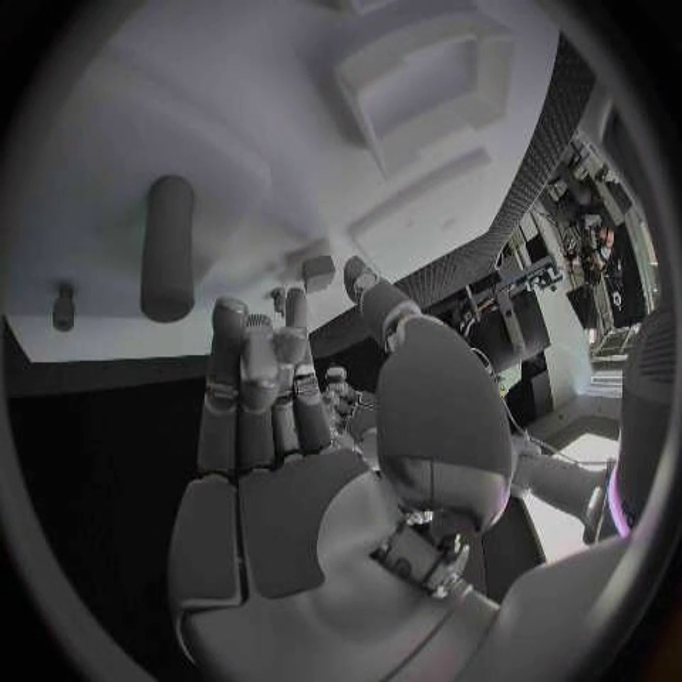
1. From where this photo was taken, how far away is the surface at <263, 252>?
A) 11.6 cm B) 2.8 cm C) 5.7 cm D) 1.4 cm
A
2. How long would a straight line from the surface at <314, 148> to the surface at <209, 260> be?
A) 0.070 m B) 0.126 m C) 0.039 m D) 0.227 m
A
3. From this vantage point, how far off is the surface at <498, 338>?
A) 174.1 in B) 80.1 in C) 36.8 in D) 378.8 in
C
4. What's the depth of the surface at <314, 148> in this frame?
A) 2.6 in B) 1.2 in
A
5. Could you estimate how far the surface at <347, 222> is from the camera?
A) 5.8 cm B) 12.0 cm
B
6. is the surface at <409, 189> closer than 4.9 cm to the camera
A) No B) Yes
A
